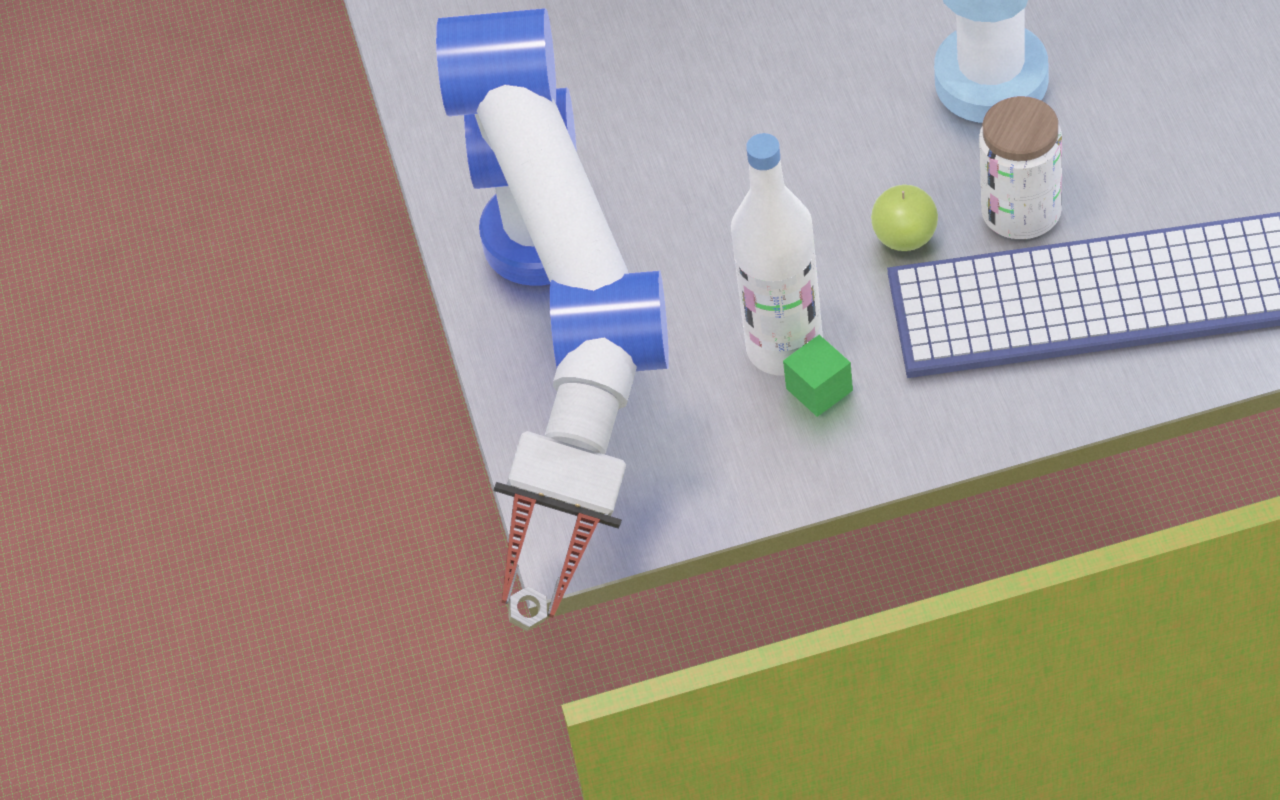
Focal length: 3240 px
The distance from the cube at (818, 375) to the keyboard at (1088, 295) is 0.28 m.
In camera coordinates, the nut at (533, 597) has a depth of 2.86 m.
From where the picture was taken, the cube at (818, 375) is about 3.09 m away.
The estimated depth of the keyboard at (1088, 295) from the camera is 3.15 m.
